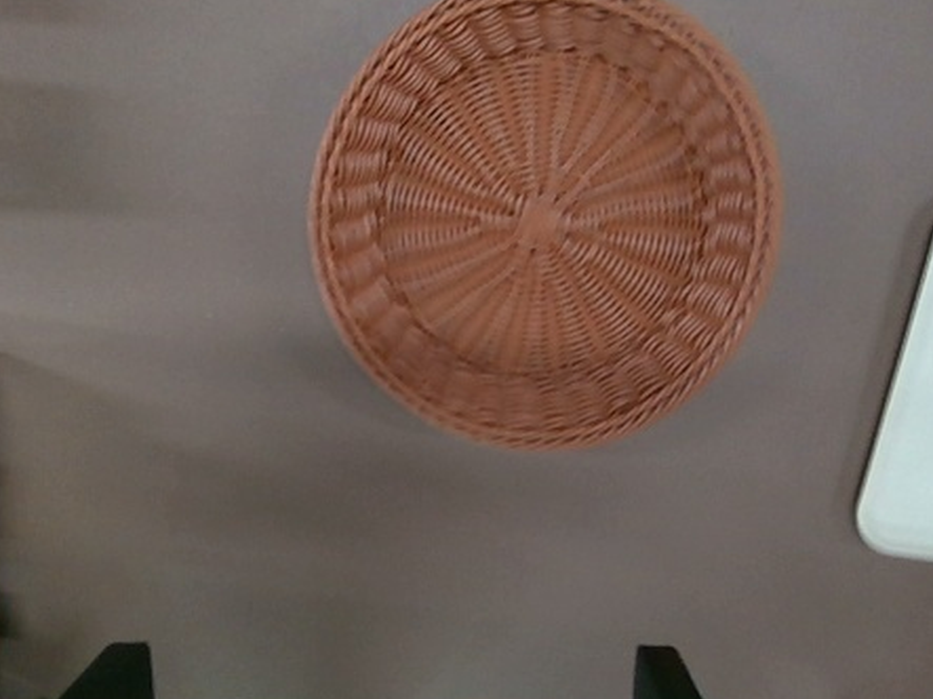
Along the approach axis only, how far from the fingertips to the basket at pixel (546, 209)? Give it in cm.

Approximately 41.1 cm.

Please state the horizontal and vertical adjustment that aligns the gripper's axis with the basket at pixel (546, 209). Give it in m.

You'd move 0.072 m to the right and 0.112 m up.

